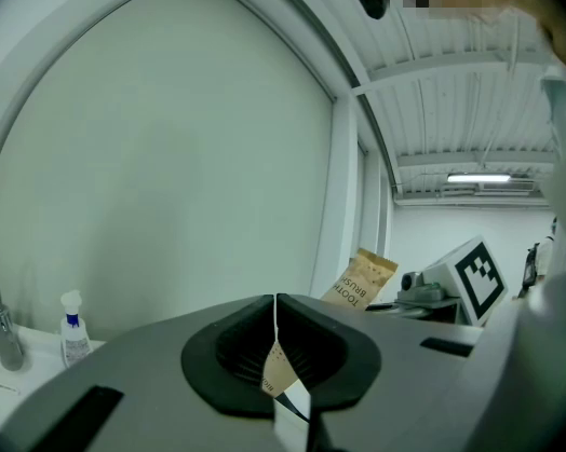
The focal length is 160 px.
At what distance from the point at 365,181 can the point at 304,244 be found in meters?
1.459

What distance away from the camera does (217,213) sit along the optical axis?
546 mm

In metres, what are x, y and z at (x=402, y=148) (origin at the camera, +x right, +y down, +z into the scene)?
(1.826, -1.168, 2.033)

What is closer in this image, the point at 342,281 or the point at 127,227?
the point at 342,281

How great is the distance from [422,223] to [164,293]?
436.4 centimetres

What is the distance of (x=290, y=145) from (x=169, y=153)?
2.016ft

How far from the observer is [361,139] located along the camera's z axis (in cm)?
175.0

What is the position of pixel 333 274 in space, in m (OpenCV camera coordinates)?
(0.320, 0.310, 0.997)

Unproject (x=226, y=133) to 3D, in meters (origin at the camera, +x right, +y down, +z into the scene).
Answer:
(-0.214, -0.356, 0.548)

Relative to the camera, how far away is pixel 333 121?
122.5 cm

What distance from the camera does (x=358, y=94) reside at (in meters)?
1.247

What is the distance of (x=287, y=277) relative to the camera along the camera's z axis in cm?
85.4

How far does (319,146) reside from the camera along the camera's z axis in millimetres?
1063

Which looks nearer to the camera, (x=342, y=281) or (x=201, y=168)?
(x=342, y=281)

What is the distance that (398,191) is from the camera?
290.3 cm

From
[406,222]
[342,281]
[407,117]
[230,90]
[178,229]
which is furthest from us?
[406,222]

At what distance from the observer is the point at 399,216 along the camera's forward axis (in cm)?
329.9

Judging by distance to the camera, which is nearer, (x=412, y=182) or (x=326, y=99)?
(x=326, y=99)

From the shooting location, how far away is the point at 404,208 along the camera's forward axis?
327.2cm

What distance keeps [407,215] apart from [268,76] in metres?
3.892

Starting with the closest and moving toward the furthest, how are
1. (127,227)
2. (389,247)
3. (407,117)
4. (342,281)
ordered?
(342,281) < (127,227) < (407,117) < (389,247)

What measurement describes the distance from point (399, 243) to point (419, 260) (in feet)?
1.951

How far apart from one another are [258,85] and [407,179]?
3278mm
